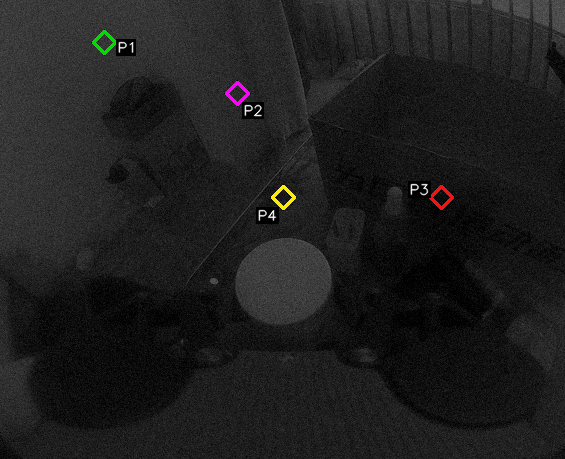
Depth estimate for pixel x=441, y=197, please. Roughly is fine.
19 cm
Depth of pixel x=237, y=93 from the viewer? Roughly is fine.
108 cm
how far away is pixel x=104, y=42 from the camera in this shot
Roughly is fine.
92 cm
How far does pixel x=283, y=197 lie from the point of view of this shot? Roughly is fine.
34 cm
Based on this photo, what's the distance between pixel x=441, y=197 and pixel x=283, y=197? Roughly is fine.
20 cm
